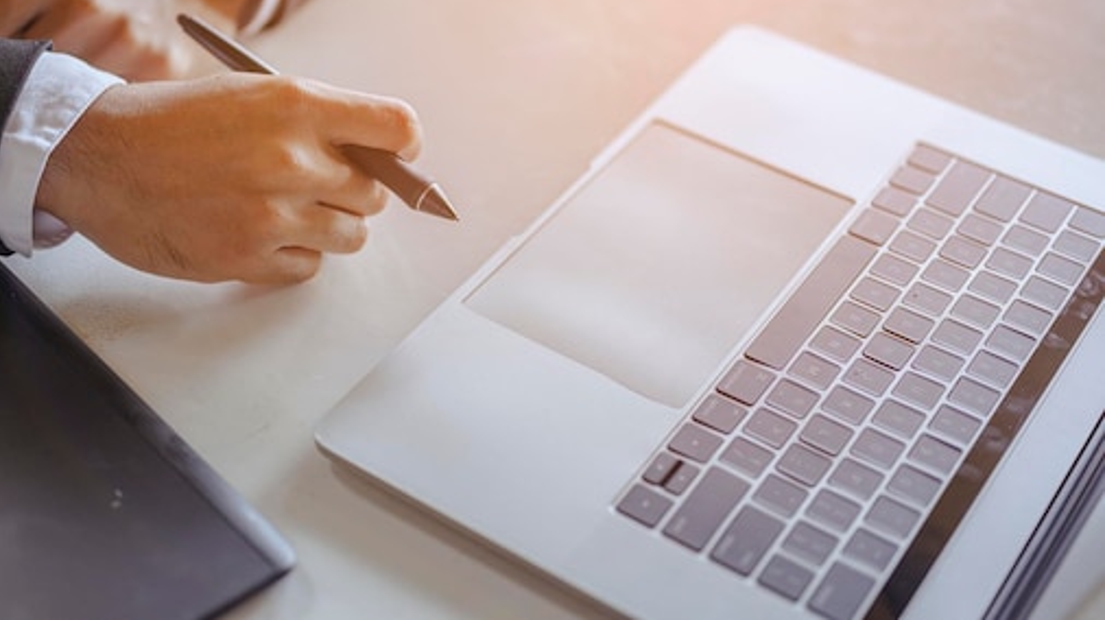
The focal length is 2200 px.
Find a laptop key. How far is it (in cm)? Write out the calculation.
Position in the image: (811, 302)
Edge pixels: (761, 363), (863, 241)
Span in pixels = √((863 − 761)² + (363 − 241)²) = 159 px
Real span ≈ 7.0 cm
Depth = focal length × real span / span in pixels = 2200 × 7.0 / 159 = 96.9 cm
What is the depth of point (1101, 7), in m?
1.212
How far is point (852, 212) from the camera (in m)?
1.023
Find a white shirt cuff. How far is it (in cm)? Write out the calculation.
Position in the image: (36, 147)
Edge pixels: (9, 247), (68, 55)
Span in pixels = √((68 − 9)² + (247 − 55)²) = 201 px
Real span ≈ 9.0 cm
Depth = focal length × real span / span in pixels = 2200 × 9.0 / 201 = 98.5 cm
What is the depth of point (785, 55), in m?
1.141
